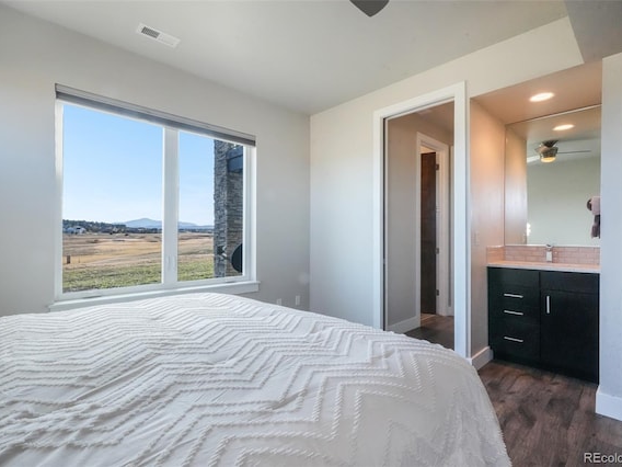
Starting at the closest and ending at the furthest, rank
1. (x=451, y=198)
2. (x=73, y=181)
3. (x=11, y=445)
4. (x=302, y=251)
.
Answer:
(x=11, y=445) < (x=73, y=181) < (x=302, y=251) < (x=451, y=198)

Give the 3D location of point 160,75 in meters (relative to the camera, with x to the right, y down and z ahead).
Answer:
(-1.28, -1.34, 2.66)

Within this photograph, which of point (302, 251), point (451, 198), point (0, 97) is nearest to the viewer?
point (0, 97)

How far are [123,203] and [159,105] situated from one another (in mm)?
875

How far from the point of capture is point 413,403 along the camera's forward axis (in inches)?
30.9

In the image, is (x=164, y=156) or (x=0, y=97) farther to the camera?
(x=164, y=156)

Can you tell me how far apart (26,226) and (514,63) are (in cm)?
356

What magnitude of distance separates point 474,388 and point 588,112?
2.98m

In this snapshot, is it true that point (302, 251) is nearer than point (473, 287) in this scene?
No

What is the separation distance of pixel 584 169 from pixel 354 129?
2.08m

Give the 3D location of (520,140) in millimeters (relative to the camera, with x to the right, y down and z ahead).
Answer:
(2075, -917, 3191)

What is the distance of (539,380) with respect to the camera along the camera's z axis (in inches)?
97.7

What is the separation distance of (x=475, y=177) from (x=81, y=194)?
3.14 meters

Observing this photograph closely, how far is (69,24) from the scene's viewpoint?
2161 millimetres

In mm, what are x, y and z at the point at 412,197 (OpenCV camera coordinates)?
(1216, -428, 3852)

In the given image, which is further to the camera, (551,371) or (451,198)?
(451,198)

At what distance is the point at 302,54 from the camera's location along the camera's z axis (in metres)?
2.53

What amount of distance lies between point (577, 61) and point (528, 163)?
1.22 m

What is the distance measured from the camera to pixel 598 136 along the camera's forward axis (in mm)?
2698

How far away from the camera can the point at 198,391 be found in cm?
73

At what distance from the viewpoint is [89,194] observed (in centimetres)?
243

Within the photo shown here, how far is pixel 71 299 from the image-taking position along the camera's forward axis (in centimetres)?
228

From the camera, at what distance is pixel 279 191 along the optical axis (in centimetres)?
354
